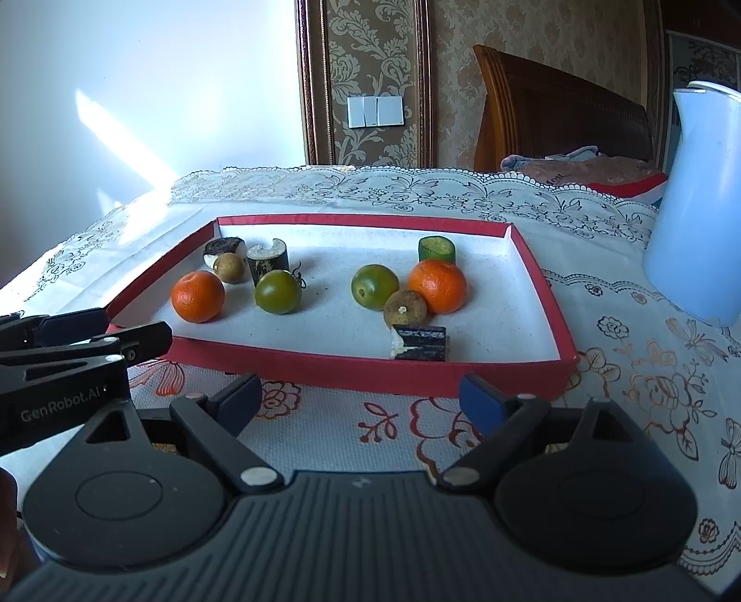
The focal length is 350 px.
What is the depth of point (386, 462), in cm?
15.5
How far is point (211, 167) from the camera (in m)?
0.829
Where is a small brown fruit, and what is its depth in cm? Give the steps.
Location: (405, 308)
Edges: (383, 309), (426, 307)
Apparent size = √((426 - 383)² + (309 - 307)²) = 43 px
True size ≈ 2.8 cm
Distance from the camera = focal length × true size / apparent size = 350 × 2.8 / 43 = 22.8 cm
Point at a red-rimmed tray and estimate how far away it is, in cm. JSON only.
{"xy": [510, 335], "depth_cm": 22.2}
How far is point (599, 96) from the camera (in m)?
1.233
